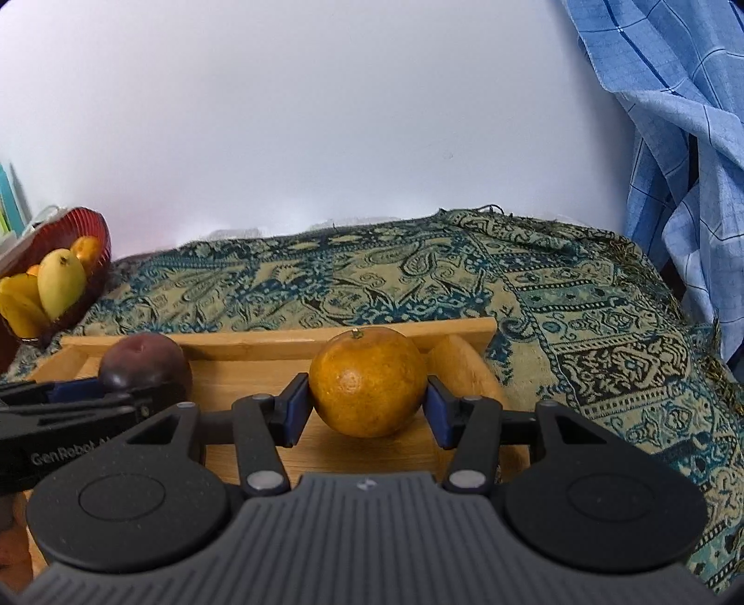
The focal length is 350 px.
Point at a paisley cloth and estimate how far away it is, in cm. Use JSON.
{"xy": [593, 332], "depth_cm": 21.7}
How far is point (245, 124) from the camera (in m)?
0.418
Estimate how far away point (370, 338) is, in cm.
13.2
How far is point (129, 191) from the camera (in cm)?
47.1
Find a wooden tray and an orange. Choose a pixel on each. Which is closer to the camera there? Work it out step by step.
Wooden tray: at (231, 366), depth ≈ 21.8 cm
Orange: at (368, 377), depth ≈ 12.0 cm
Comparison: 12.0 < 21.8
Closer to the camera: orange
